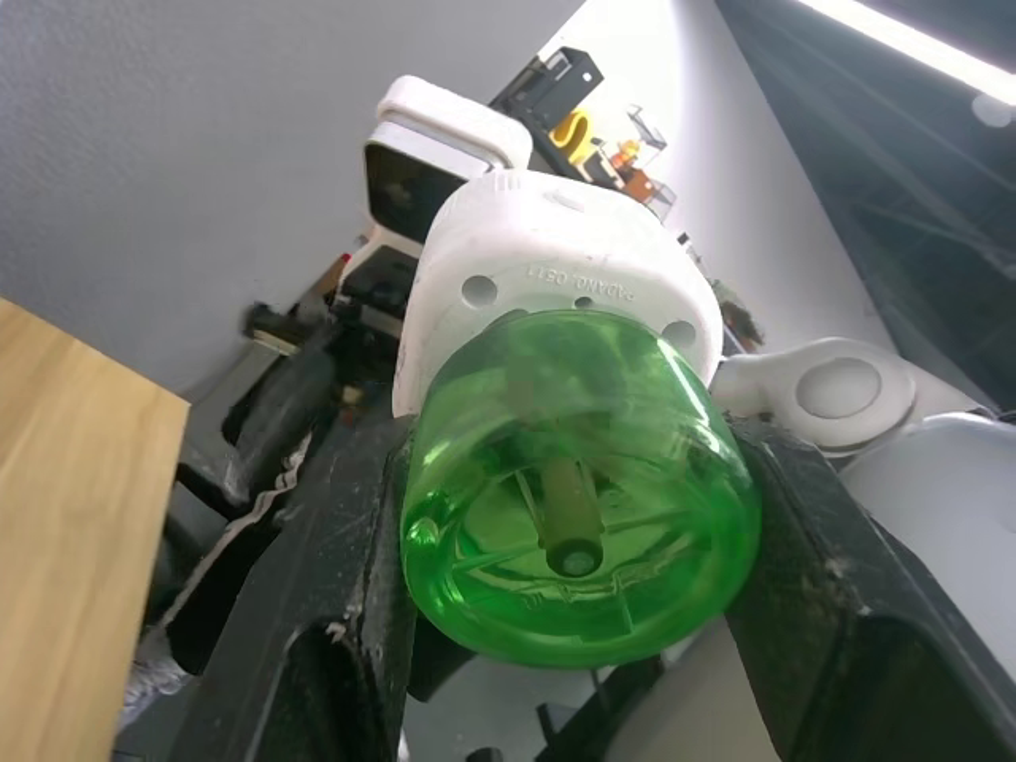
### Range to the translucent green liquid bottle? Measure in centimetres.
7.0cm.

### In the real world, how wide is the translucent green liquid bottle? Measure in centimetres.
3.9cm, roughly.

